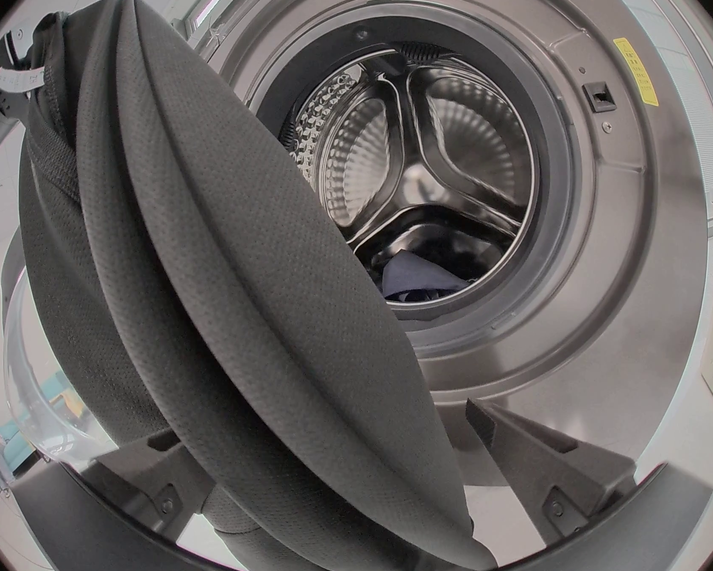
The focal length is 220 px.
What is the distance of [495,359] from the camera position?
176 mm

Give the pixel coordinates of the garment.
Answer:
(230, 288)

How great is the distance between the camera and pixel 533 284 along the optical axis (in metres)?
0.13

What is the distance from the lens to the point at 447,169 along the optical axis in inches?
14.14

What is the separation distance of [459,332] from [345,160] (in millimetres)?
445

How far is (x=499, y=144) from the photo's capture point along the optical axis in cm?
31.5

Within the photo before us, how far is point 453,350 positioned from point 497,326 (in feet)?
0.15

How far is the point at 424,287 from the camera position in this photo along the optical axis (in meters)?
0.28

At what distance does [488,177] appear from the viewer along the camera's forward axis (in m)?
0.34

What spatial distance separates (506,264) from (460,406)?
0.495ft

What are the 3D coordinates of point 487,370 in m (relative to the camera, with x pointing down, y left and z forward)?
(0.080, -0.125, 0.183)

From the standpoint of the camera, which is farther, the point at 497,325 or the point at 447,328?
the point at 447,328

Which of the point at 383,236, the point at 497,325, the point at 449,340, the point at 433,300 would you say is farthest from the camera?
the point at 383,236

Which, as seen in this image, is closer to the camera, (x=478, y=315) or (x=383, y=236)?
(x=478, y=315)

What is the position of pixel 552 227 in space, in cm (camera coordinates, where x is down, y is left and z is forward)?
(-4.0, -13.2, 11.6)

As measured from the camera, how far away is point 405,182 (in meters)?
0.40

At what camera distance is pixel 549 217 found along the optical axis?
0.12 metres

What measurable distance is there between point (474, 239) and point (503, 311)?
0.31m
